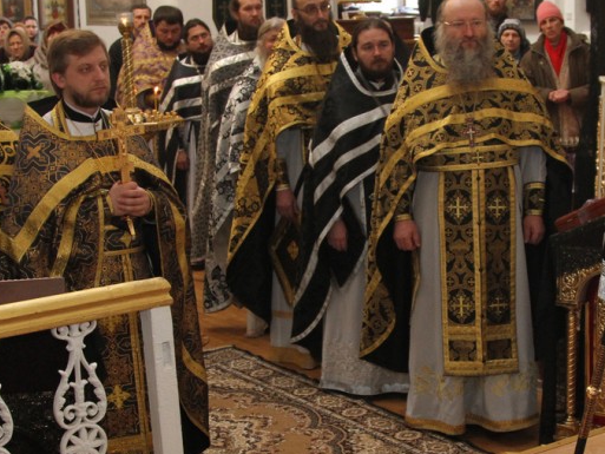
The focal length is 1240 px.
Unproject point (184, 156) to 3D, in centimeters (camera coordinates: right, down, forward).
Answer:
(-77, -47, 830)

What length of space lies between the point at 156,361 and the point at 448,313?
2.14 meters

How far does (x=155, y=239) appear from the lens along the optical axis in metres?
4.28

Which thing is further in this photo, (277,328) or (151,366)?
(277,328)

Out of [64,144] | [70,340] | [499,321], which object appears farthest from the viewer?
[499,321]

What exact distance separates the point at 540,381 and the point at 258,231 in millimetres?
1717

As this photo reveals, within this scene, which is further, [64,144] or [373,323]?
[373,323]

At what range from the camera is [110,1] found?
13.4 m

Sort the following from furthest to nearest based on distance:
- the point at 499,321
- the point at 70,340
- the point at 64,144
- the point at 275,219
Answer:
the point at 275,219 → the point at 499,321 → the point at 64,144 → the point at 70,340

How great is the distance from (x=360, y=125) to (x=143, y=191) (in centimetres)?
186

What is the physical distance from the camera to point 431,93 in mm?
5164

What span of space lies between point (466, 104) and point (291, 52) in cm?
138

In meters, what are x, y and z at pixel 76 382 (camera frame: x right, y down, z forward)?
(-0.57, 0.40, 3.21)

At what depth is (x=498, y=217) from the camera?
5157mm

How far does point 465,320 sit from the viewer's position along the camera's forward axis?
5.20m

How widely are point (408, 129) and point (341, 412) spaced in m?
1.39

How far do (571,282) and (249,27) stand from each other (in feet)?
11.4

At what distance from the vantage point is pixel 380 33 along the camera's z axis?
224 inches

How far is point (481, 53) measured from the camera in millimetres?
5076

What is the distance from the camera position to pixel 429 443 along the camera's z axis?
5.24m

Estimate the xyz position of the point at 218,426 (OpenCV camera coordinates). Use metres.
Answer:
(-0.37, 0.89, 5.56)

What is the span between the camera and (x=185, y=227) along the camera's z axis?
436 cm

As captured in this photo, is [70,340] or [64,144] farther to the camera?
[64,144]
